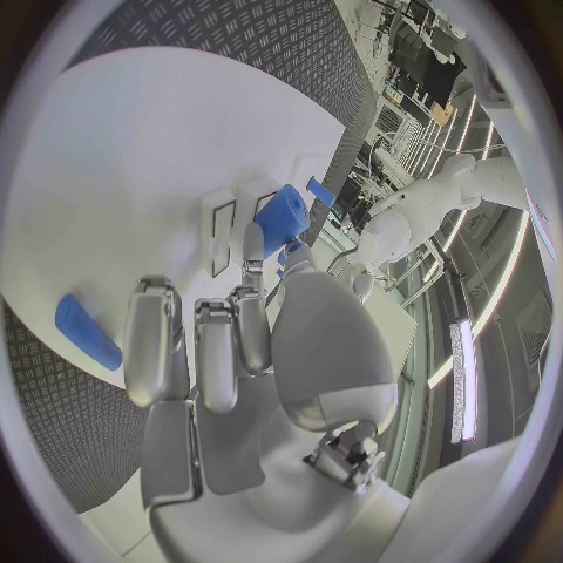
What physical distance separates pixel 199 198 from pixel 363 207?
6.036 feet

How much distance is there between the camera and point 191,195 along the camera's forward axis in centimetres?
7.9

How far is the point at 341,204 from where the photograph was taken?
5.352 feet

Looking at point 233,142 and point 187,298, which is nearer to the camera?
point 233,142

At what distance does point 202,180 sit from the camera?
0.259ft

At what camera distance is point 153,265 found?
7.9 cm

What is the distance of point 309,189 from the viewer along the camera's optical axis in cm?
21.1

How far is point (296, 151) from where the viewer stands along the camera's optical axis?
144 millimetres

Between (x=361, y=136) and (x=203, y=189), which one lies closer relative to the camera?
(x=203, y=189)

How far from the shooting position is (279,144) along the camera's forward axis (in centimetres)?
11.7

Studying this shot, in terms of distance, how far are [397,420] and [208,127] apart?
102.88 inches

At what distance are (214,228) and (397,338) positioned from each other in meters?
1.466

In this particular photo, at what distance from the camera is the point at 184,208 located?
0.079 metres

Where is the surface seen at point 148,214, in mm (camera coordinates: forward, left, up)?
(61, 64, 27)

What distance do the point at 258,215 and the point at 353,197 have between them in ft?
5.837

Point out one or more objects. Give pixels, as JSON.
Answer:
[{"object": "loose blue cylinder", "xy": [87, 332]}]

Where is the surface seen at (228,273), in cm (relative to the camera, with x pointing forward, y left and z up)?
(17.2, 5.3, 0.7)

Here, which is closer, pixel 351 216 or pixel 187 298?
pixel 187 298
